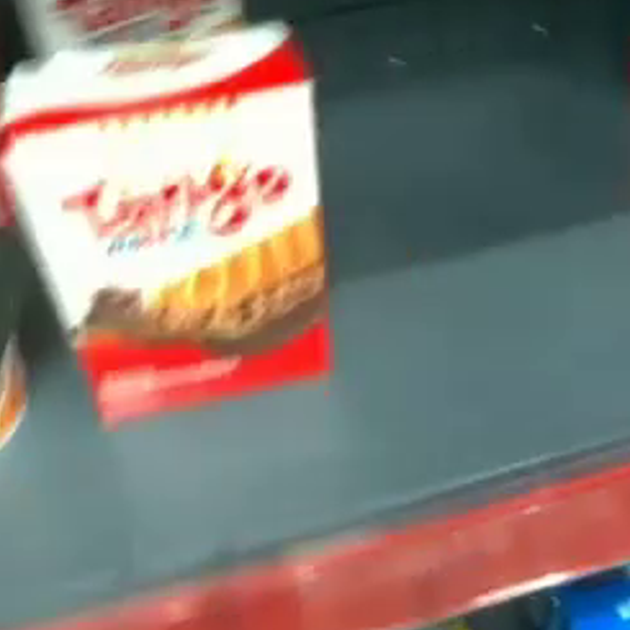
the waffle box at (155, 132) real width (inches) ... 3.9
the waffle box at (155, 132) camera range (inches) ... 10.4
